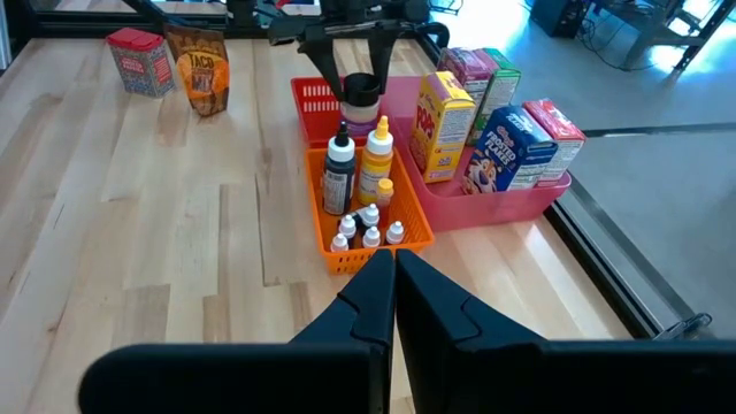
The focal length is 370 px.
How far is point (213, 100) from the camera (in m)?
0.533
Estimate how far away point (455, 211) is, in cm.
42.2
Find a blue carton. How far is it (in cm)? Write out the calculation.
Location: (514, 151)
Opposite edges: (494, 191), (531, 118)
Apparent span = √((531 − 494)² + (191 − 118)²) = 82 px
Actual span ≈ 8.8 cm
Distance = focal length × actual span ÷ apparent span = 370 × 8.8 ÷ 82 = 39.7 cm
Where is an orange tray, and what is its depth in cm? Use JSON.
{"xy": [346, 262], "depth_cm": 37.2}
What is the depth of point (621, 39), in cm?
312.6
